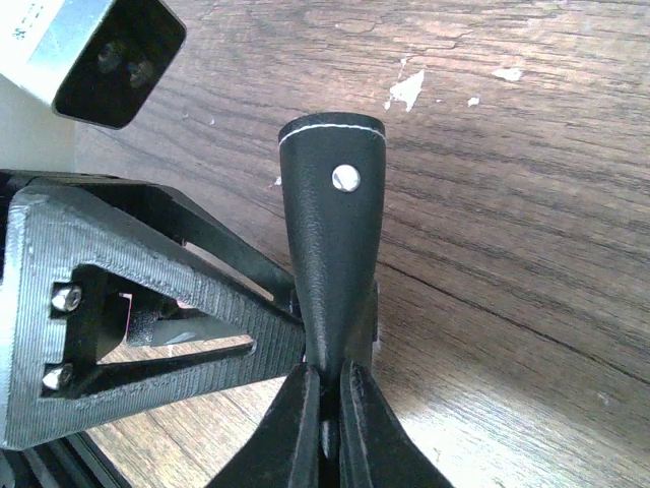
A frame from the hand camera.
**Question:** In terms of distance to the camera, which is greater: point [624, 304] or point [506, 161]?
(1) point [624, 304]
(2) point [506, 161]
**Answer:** 2

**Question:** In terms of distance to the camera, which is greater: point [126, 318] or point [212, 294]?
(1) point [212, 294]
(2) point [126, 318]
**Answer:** 2

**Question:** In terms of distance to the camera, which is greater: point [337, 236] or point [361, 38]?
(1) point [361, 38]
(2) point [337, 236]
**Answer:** 1

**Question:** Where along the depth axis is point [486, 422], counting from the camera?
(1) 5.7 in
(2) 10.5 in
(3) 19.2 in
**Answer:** 1

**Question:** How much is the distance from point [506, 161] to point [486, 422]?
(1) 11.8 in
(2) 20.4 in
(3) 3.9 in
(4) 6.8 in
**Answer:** 3

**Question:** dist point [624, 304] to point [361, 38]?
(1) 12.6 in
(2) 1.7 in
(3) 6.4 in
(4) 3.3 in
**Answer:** 3

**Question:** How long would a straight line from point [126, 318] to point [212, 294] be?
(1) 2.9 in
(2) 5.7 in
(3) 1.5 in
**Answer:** 1

